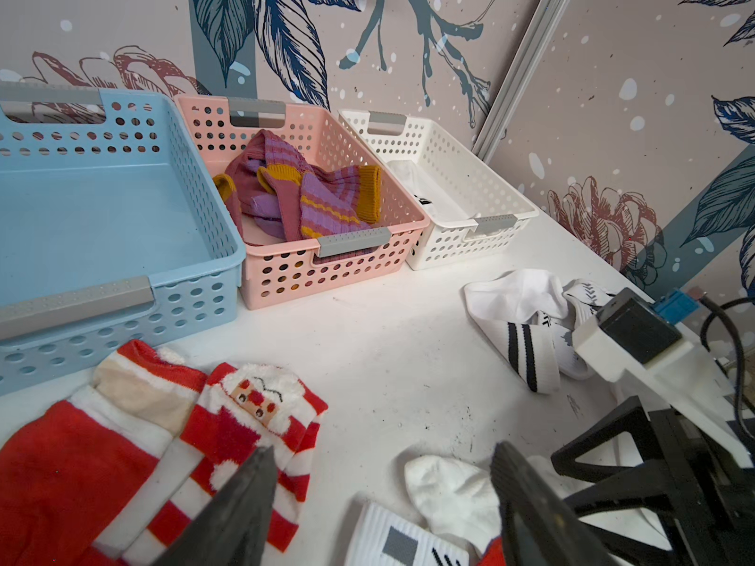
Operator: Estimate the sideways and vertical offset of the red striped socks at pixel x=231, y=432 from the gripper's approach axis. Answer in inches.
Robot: Left: 3.9 inches / down: 3.8 inches
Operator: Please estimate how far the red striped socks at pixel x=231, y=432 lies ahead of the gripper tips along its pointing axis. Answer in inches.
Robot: 3.3 inches
